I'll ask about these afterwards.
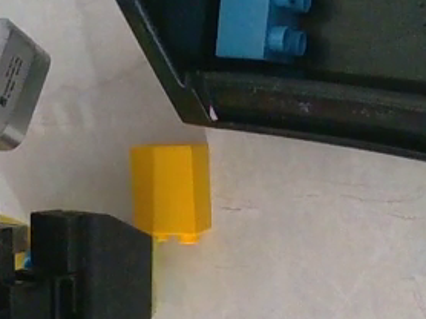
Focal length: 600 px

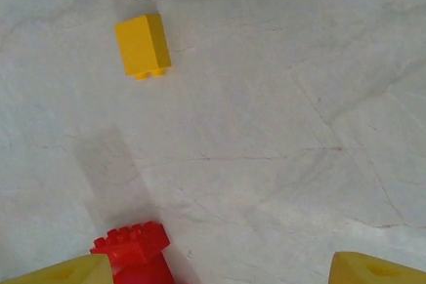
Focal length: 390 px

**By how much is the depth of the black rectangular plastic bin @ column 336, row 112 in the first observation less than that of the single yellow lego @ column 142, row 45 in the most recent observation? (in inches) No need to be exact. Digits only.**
3

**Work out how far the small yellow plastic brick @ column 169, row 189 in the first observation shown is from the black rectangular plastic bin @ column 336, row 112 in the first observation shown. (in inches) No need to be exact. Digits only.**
3

